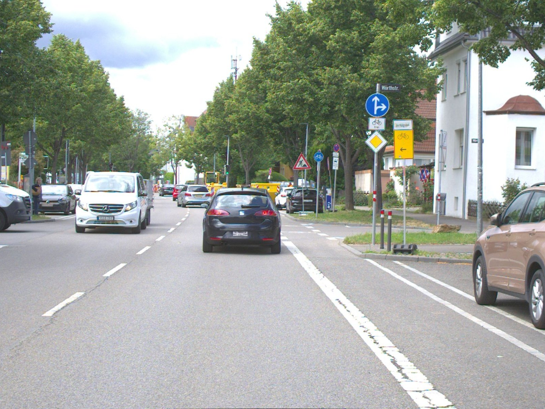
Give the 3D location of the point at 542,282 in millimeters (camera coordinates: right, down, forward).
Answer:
(2896, 829, 12550)

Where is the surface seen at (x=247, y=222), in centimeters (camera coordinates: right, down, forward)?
(-54, 37, 2466)

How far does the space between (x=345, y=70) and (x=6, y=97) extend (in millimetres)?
13256

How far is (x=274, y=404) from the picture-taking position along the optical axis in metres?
8.07

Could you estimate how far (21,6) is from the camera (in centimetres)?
4255

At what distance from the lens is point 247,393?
858 centimetres

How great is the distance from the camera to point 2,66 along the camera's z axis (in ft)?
141

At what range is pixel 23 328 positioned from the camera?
39.6 ft

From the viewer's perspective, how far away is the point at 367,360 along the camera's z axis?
10.2m

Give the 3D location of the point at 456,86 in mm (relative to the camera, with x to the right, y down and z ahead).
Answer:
(8617, -5510, 54682)

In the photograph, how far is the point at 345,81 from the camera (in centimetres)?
4648

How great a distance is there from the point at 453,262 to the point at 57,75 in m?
23.9

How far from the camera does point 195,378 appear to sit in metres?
9.02

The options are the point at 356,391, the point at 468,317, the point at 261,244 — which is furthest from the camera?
the point at 261,244

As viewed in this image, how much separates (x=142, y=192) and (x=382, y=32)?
54.4 feet

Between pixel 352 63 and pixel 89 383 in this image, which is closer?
pixel 89 383

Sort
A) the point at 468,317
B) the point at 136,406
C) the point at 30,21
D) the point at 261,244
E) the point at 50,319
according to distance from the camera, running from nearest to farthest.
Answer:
the point at 136,406 → the point at 50,319 → the point at 468,317 → the point at 261,244 → the point at 30,21

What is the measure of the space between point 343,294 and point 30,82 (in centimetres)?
2898

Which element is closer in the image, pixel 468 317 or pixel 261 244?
pixel 468 317

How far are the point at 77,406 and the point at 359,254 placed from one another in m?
18.3

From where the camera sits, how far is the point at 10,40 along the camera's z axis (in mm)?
41921

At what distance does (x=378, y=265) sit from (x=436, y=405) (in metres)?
14.1

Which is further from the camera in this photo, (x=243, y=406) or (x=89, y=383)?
(x=89, y=383)
